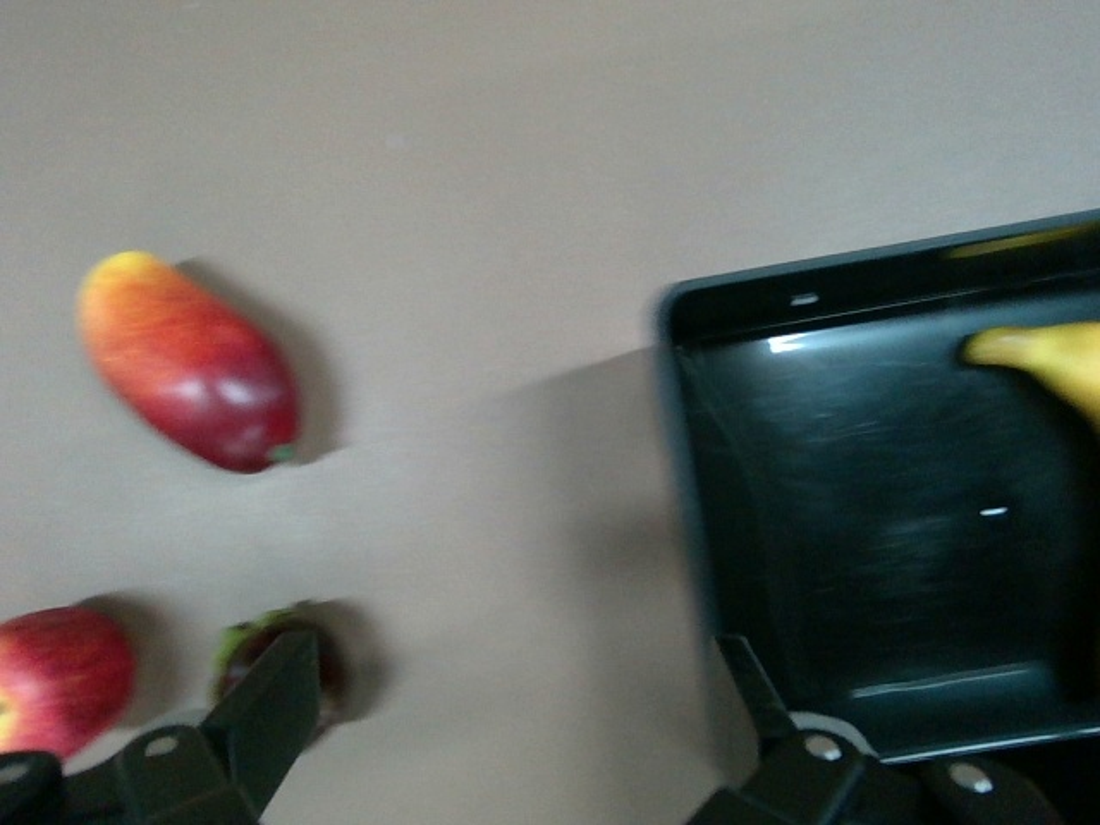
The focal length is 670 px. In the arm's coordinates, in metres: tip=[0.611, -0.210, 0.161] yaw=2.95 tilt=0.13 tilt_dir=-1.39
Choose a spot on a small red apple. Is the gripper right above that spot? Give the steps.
Small red apple: pixel (66, 657)
Where the gripper would land: (551, 556)
Offset right in the image: about -0.214 m
Offset up in the image: about -0.036 m
Image right, in the arm's axes = (cos(yaw), sin(yaw)) = (cos(2.95), sin(2.95)) = (-0.982, 0.190)
Image up, in the arm's axes = (-sin(yaw), cos(yaw)) = (-0.190, -0.982)
Move = offset right * image right + offset up * image up = -0.214 * (-0.982, 0.190) + (-0.036) * (-0.190, -0.982) = (0.217, -0.005) m
New position = tip + move = (0.611, -0.210) + (0.217, -0.005) = (0.828, -0.215) m
Distance to move = sqrt(0.217^2 + (-0.005)^2) = 0.217 m
Lined up (within 0.02 m)? 0.217 >= 0.02, so no
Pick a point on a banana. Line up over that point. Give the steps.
Banana: pixel (1059, 356)
Where the gripper would land: (551, 556)
Offset right in the image: about 0.229 m
Offset up in the image: about 0.091 m
Image right, in the arm's axes = (cos(yaw), sin(yaw)) = (cos(2.95), sin(2.95)) = (-0.982, 0.190)
Image up, in the arm's axes = (-sin(yaw), cos(yaw)) = (-0.190, -0.982)
Move = offset right * image right + offset up * image up = 0.229 * (-0.982, 0.190) + 0.091 * (-0.190, -0.982) = (-0.242, -0.046) m
New position = tip + move = (0.611, -0.210) + (-0.242, -0.046) = (0.369, -0.256) m
Distance to move = sqrt((-0.242)^2 + (-0.046)^2) = 0.246 m
Lined up before moving (within 0.02 m)? 0.246 >= 0.02, so no
